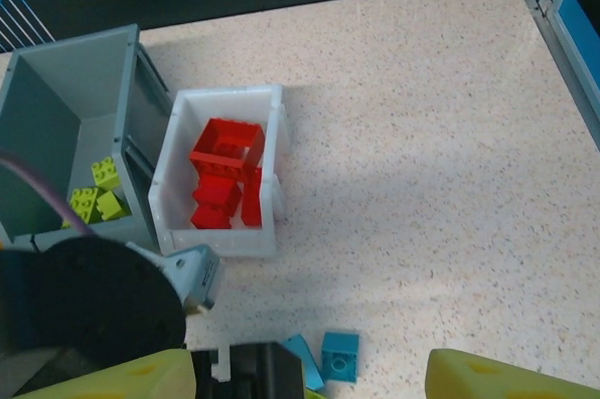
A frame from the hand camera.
If the robot picked up the small blue lego near <338, 344> and carried it over to the white bin near <252, 103>, would it move up or down in the image?
Answer:
Up
Hey, the gripper's getting a bit close to the white bin near <252, 103> — which way should it scoot sideways to back off?
Answer:
Right
In the picture, do the jaws of the gripper sit to the left or to the right of the small blue lego near <338, 344>?
Answer:
Left
Quick check: if the gripper pushes 100 millimetres straight ahead, do the fingertips stop short of the small blue lego near <338, 344>?
Answer:
Yes
